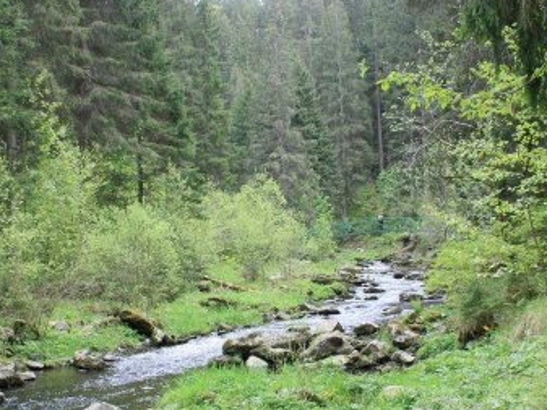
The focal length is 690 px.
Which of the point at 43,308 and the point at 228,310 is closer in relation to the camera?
the point at 43,308

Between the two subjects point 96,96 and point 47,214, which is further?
point 96,96

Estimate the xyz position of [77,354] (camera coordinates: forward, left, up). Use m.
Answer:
(18.20, 5.25, -3.99)

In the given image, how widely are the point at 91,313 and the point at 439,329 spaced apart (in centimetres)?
1187

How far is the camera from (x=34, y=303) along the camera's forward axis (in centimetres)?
2022

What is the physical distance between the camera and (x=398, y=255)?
51.0 meters

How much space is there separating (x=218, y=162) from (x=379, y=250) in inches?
601

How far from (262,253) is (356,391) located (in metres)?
23.3

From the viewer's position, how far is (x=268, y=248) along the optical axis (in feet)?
116

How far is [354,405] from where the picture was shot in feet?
35.8

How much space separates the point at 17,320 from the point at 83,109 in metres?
17.6

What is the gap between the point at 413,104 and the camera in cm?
610

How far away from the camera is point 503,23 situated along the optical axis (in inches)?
263

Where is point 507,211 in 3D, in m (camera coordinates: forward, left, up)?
(12.85, -4.28, -0.13)

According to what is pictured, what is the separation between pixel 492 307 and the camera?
50.0 feet

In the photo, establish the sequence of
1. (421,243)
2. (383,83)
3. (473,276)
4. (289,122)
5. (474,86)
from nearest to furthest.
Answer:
(383,83), (473,276), (474,86), (421,243), (289,122)

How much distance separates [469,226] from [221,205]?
2684cm

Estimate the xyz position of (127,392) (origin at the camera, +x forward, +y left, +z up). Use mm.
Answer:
(14587, 3133, -4038)

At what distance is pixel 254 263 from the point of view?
35.3 m

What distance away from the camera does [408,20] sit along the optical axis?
74.3 meters

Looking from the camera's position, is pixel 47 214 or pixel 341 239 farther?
pixel 341 239

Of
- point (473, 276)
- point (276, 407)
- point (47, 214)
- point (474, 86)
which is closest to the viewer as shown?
point (276, 407)

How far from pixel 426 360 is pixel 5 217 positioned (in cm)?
1404
